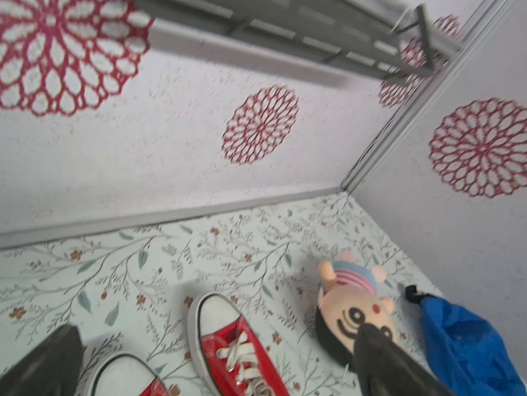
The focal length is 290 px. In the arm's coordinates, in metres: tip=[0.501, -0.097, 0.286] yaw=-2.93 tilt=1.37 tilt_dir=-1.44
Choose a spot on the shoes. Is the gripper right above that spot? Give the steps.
Shoes: at (243, 363)
Going straight down, the gripper lands: below the image
Gap right in the image ≈ 0.124 m
Gap up in the image ≈ 0.097 m
Image right, in the arm's axes = (cos(yaw), sin(yaw)) = (cos(-2.93), sin(-2.93)) = (-0.978, -0.210)
Image up, in the arm's axes = (-sin(yaw), cos(yaw)) = (0.210, -0.978)
Move = gap right * image right + gap up * image up = 0.124 * (-0.978, -0.210) + 0.097 * (0.210, -0.978) = (-0.101, -0.121) m
Goal = tip + move = (0.501, -0.097) + (-0.101, -0.121) = (0.400, -0.218) m
Length of the move = sqrt((-0.101)^2 + (-0.121)^2) = 0.158 m
Lined up (within 0.02 m)? 0.158 >= 0.02, so no
